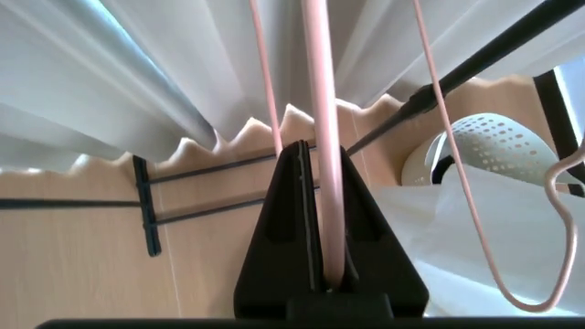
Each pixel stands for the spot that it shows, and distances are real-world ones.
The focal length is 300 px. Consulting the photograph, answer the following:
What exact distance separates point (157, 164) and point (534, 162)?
135.6 cm

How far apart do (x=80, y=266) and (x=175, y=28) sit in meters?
1.087

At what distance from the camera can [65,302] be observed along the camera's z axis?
1.112 meters

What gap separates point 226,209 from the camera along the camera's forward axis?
3.863 ft

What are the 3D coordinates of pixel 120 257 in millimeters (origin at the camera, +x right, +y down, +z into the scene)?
(-656, 360, 1141)

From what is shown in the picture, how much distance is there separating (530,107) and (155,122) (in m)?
1.518

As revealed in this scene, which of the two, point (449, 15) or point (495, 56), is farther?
point (449, 15)

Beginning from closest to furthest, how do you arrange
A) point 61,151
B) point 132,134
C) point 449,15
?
point 449,15 < point 132,134 < point 61,151

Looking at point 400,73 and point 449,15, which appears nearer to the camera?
point 449,15

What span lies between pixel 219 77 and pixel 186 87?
11.0 cm

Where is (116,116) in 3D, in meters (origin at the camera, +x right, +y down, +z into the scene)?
(-0.449, -0.122, 0.767)

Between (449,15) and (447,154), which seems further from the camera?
(447,154)

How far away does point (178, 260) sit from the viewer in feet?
3.763

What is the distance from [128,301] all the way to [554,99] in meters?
1.886

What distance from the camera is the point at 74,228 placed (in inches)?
45.42

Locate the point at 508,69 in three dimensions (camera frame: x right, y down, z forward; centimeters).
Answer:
(88.1, -38.0, 119.9)

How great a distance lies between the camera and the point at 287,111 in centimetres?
124.8

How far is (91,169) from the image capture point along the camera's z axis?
1188 mm

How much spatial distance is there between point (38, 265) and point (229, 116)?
94.8 cm

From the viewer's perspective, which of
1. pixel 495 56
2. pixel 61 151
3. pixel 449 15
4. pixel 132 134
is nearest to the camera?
pixel 495 56

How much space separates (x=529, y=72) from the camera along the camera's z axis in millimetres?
1266

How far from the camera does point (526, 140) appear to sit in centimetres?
96.8

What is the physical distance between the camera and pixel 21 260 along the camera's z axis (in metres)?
1.130
